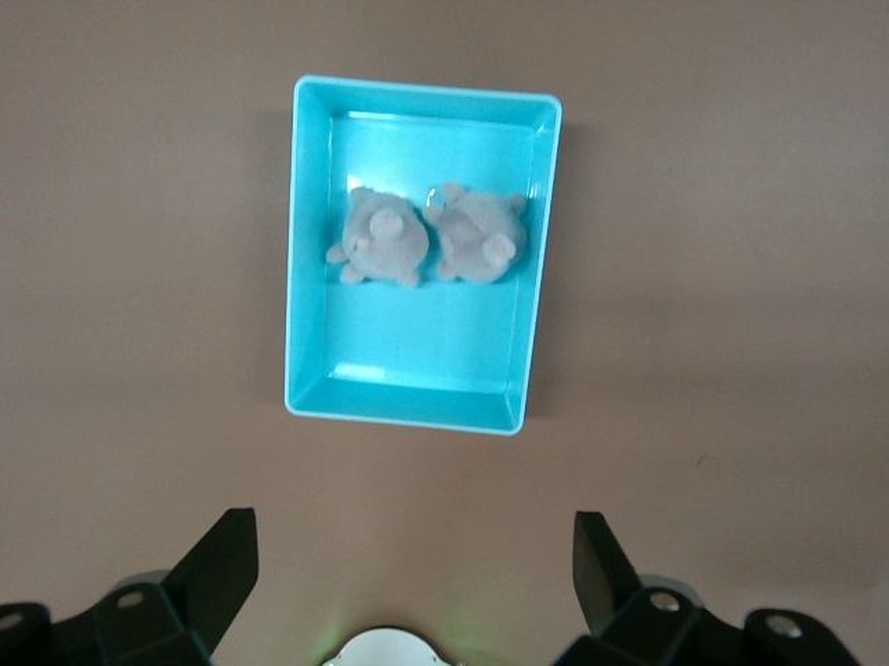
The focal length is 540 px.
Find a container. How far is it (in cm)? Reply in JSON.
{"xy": [314, 276], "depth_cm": 57.9}
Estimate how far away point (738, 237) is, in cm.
59.5
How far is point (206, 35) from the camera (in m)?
0.563
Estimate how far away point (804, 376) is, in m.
0.627
